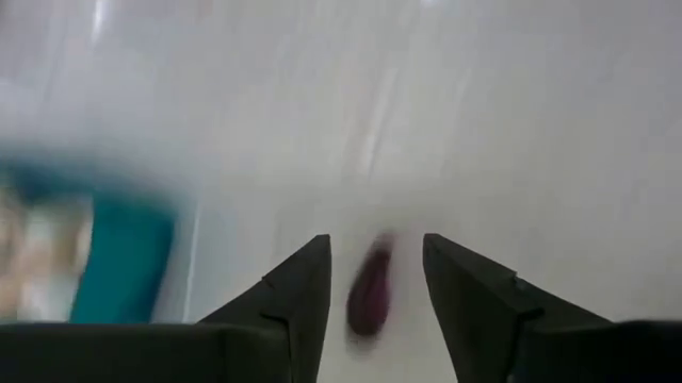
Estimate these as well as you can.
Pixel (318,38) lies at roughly 20.9 cm from the camera.
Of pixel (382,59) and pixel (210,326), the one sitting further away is pixel (382,59).
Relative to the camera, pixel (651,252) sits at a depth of 16.7 cm.
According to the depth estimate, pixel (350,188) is 20.1 cm from the camera.
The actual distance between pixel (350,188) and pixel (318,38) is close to 9.4 cm.
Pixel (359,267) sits 19.8 cm from the camera.
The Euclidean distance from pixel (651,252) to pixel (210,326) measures 21.0 cm.
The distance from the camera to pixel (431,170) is 19.2 cm.
